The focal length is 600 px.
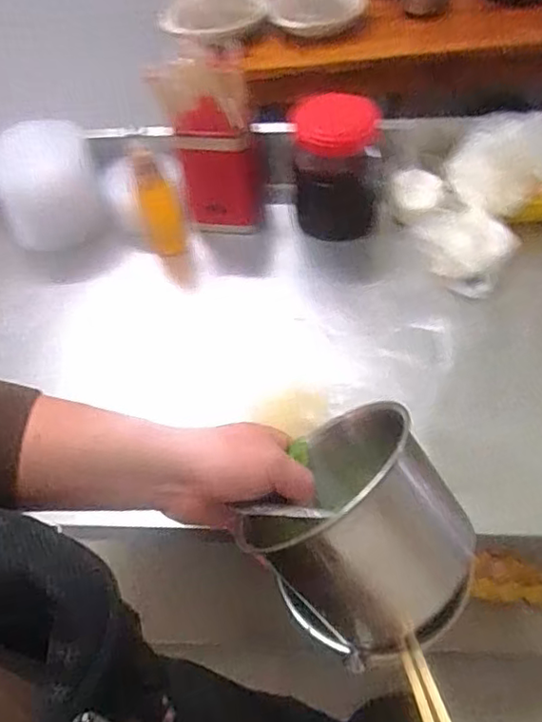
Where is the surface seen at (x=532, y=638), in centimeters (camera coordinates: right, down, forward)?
(50.9, 54.0, 117.3)

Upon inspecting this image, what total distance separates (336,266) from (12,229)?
515mm

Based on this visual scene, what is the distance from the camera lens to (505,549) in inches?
45.66

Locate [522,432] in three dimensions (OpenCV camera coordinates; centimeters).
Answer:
(29.9, 8.5, 70.6)

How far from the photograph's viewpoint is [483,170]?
83.1 cm

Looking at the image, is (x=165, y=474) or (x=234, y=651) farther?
(x=234, y=651)

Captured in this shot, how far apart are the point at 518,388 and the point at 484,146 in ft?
1.15

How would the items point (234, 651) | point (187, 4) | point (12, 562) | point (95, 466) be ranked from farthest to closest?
point (187, 4) > point (234, 651) > point (95, 466) > point (12, 562)

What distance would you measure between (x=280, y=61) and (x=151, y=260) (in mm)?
875

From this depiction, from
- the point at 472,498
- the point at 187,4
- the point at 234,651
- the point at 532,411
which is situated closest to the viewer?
the point at 472,498

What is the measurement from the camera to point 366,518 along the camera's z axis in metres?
0.37

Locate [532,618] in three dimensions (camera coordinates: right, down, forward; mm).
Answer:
(519, 509, 1191)

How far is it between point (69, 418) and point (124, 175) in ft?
1.83

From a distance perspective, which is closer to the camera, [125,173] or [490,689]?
[125,173]

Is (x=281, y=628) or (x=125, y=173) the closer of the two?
(x=125, y=173)

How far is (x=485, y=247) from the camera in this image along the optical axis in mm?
766

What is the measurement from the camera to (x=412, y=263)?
32.95 inches

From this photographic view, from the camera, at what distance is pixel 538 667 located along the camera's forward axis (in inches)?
48.07

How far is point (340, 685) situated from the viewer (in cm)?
117.7

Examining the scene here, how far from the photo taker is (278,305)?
0.88 metres

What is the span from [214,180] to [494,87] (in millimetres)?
1163

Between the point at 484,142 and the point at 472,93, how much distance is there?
3.171ft

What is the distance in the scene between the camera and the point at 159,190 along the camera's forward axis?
885mm
